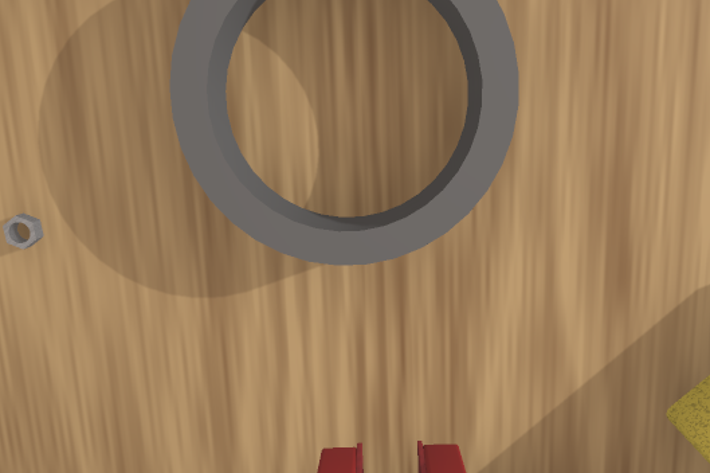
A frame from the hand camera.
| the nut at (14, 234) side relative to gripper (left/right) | left |
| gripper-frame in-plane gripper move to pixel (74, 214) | left: 100 mm, up: 23 mm |
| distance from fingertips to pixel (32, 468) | 174 mm |
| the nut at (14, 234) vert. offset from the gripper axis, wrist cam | up: 17 mm |
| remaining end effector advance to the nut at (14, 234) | 100 mm |
